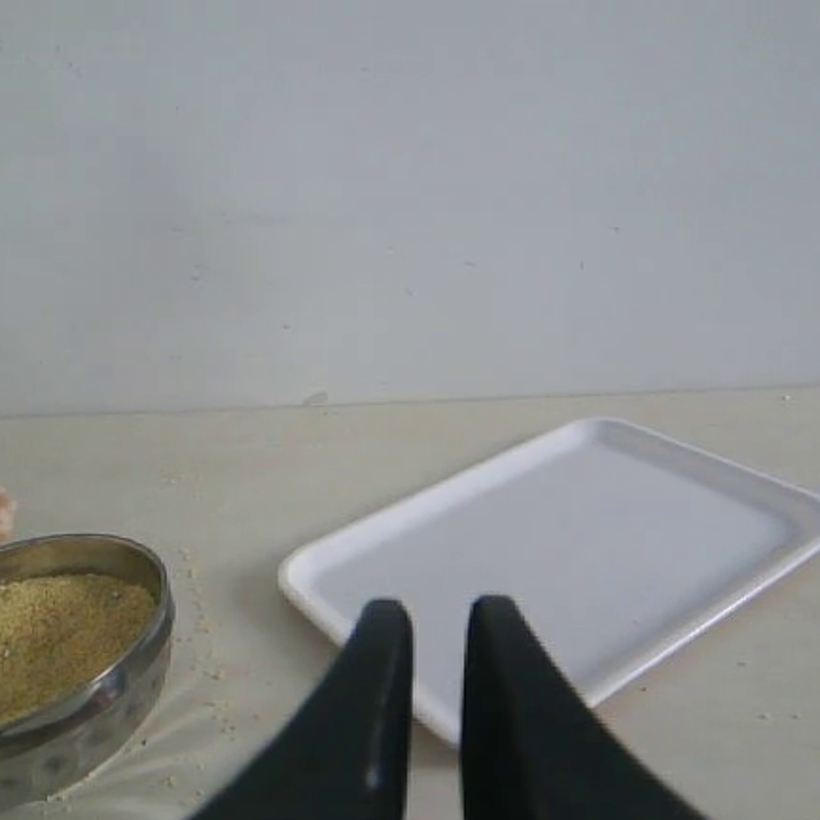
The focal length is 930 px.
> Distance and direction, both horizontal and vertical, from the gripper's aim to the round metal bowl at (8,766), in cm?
left: 15.8 centimetres, then down: 17.0 centimetres
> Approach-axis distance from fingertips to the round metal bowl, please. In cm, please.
about 17.9 centimetres
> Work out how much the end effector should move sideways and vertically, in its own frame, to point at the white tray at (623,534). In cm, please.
right: 10.4 centimetres, then down: 17.2 centimetres
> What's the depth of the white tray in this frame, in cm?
about 51.9 centimetres
